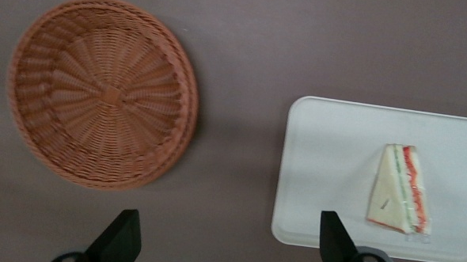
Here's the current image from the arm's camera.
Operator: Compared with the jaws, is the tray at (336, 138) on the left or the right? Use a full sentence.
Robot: The tray at (336, 138) is positioned to the gripper's right.
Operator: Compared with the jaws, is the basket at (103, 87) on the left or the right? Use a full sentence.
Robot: The basket at (103, 87) is positioned to the gripper's left.
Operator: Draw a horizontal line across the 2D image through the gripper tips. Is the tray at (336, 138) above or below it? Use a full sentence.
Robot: The tray at (336, 138) appears above the gripper tips in the 2D image.
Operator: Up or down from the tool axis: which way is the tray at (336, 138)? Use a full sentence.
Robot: For pointing at the tray at (336, 138), the required vertical shift in the gripper's own frame is down.
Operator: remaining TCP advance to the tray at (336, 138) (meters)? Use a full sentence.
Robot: The gripper's remaining advance to be level with the tray at (336, 138) is 0.351 meters.
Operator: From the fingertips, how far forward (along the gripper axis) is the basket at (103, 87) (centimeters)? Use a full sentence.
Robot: Looking down the gripper's axis, the fingertips are behind the basket at (103, 87) by 35.1 centimeters.
